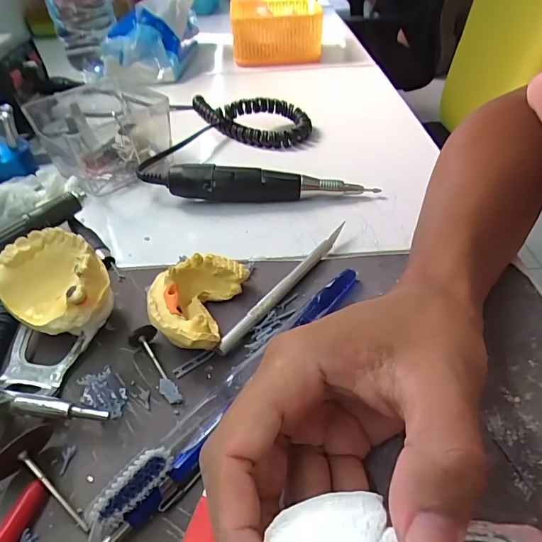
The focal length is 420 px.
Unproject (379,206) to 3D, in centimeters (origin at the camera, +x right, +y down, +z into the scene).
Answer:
(8.8, -5.2, 33.7)

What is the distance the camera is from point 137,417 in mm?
209

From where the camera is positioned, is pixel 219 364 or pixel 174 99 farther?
pixel 174 99

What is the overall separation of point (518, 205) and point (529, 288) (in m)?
0.057

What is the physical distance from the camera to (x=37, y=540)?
17.0 cm

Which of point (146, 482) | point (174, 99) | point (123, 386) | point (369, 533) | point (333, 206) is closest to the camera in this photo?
point (369, 533)

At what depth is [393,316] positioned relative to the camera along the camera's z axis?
16.2 cm

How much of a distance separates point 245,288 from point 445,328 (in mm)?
144

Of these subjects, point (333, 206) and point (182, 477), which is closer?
point (182, 477)

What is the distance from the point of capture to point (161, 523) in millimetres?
173

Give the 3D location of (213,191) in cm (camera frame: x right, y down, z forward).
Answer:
(-4.6, -6.3, 33.4)

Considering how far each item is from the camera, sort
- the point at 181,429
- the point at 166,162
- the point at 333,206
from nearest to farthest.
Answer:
the point at 181,429, the point at 333,206, the point at 166,162

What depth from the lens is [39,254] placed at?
0.778 feet

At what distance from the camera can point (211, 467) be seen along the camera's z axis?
13.0cm

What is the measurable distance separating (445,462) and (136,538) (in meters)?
0.132

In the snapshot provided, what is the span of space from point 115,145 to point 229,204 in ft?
0.488

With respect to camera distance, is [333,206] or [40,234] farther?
[333,206]

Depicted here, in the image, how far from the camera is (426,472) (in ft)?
0.353

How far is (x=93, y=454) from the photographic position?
0.196m

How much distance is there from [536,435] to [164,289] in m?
0.199

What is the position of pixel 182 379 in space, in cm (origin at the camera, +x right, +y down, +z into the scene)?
(-4.7, 5.8, 22.3)

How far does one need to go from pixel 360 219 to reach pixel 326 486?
0.683 feet

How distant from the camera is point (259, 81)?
0.653 m
